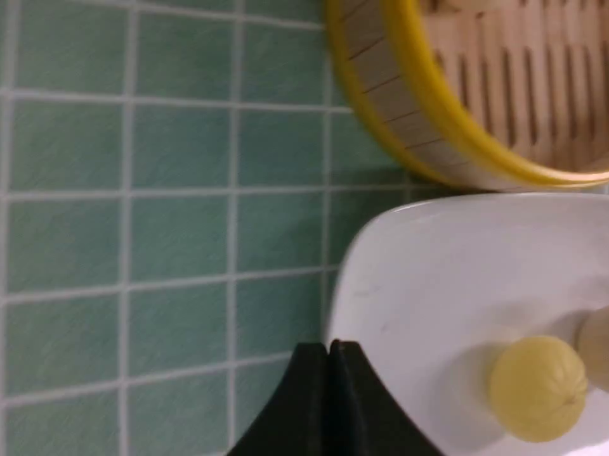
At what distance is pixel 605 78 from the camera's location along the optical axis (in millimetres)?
319

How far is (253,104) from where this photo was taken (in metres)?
0.279

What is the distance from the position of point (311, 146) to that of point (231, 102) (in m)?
0.045

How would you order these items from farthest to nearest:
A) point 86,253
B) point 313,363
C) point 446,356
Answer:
point 446,356
point 86,253
point 313,363

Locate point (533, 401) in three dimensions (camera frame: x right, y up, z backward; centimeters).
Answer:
(11.2, -8.5, -28.1)

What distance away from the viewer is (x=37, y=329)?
239 mm

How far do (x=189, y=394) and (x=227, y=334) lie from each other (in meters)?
0.032

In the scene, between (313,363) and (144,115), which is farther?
(144,115)

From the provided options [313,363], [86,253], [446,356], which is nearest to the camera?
[313,363]

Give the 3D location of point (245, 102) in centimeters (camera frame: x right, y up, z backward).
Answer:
(-2.8, 6.1, -27.7)

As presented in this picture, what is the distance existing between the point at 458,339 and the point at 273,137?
145mm

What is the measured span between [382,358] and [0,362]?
0.569ft

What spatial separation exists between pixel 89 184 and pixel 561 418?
24.8 centimetres

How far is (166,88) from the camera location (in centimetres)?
26.3

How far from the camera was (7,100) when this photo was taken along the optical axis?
0.238 meters

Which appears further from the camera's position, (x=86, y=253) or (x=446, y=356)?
(x=446, y=356)

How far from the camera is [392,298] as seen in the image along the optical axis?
0.954 ft

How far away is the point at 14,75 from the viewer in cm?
24.0

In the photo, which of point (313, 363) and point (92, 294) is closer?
point (313, 363)

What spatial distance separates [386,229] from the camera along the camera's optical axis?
0.919ft

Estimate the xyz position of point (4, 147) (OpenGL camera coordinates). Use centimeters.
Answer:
(-12.4, 3.3, -23.7)

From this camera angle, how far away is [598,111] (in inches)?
12.33

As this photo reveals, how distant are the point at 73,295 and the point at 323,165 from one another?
0.436ft
